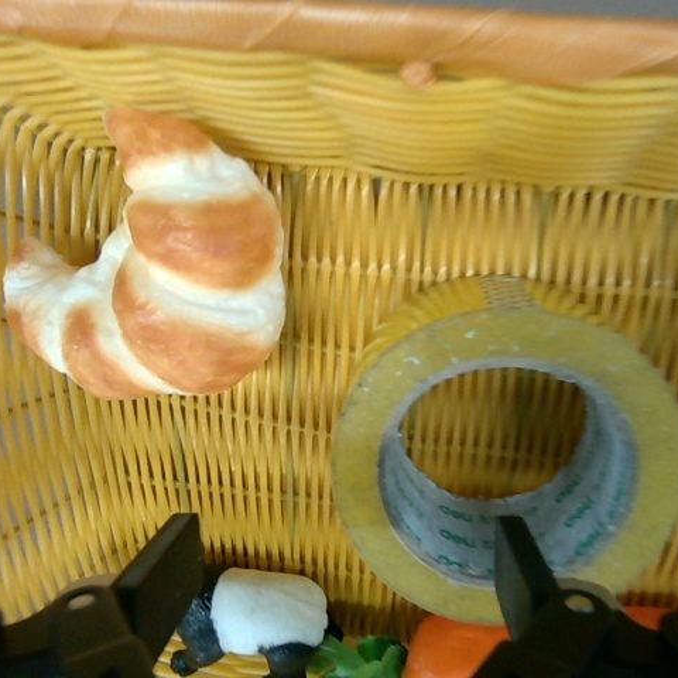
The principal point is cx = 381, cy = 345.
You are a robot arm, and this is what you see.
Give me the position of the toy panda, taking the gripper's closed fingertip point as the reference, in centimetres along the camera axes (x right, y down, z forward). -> -3.7, 4.6, 5.6
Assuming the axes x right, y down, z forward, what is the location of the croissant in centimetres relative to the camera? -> -6.3, -1.4, 16.0
